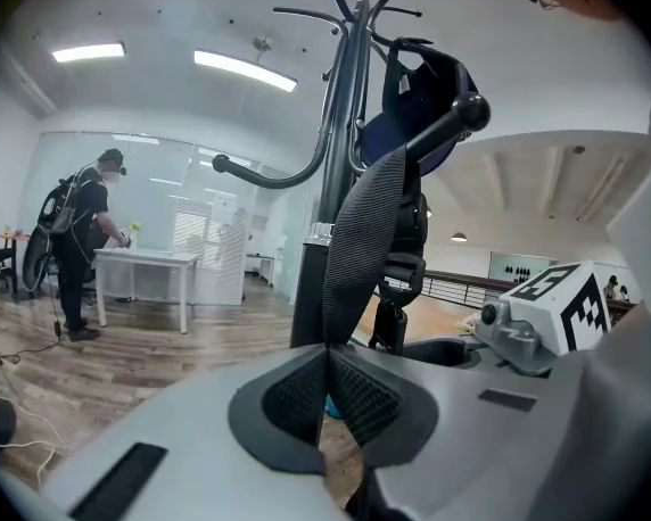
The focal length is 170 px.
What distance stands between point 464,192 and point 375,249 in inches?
234.30

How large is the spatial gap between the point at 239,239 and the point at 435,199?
5.611 metres

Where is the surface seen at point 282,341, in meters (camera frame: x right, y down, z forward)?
(-0.469, 0.895, 1.757)

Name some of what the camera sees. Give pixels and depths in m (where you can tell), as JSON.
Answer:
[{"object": "grey strap", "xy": [364, 241], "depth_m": 0.092}, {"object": "pole", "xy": [337, 163], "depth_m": 0.145}, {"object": "bag", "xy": [421, 93]}]

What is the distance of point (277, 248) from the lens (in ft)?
12.833

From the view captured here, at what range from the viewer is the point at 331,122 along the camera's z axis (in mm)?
153

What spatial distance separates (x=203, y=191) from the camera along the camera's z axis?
84.06 inches

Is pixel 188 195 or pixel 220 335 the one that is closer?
pixel 220 335

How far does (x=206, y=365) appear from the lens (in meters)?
1.097

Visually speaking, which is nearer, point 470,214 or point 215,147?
point 215,147

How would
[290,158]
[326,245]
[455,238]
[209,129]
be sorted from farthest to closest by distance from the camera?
[455,238]
[290,158]
[209,129]
[326,245]

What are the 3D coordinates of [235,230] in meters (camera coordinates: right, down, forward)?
(-1.403, -0.468, 2.473)

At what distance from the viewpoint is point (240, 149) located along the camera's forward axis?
2.317m

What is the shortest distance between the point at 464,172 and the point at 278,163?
4.385 m

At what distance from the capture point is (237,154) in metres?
2.304

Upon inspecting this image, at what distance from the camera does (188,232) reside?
2.092m

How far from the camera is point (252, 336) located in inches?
69.22

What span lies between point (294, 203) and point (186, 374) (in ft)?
10.575
